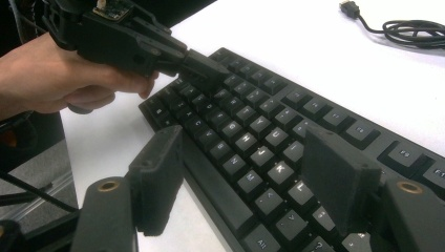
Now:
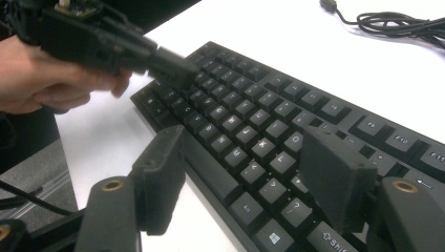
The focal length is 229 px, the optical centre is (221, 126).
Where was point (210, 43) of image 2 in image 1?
[222, 50]
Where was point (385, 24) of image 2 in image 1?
[415, 34]
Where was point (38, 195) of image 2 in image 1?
[48, 191]
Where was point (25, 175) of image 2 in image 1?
[36, 171]
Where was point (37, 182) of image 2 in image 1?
[47, 178]
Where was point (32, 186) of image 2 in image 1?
[42, 182]
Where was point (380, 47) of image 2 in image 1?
[409, 59]
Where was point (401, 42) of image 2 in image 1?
[433, 54]
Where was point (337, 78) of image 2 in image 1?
[361, 93]
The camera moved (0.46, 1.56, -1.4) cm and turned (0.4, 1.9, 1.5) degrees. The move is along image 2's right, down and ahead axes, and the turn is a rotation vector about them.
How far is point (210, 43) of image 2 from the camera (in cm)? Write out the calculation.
Match in image 1: (222, 50)
Lens distortion: small
Without the rotation = (222, 50) rotated by (-0.4, -1.9, -1.5) degrees = (212, 52)
Parallax in y = 52 - 43 = 9 px, too small to triangulate
Depth by eye ~ 29.6 cm
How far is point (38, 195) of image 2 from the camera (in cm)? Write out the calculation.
Match in image 1: (48, 191)
Lens distortion: small
Without the rotation = (48, 191) rotated by (-0.4, -1.9, -1.5) degrees = (37, 199)
Parallax in y = 199 - 195 = 4 px, too small to triangulate
Depth by eye ~ 115.3 cm
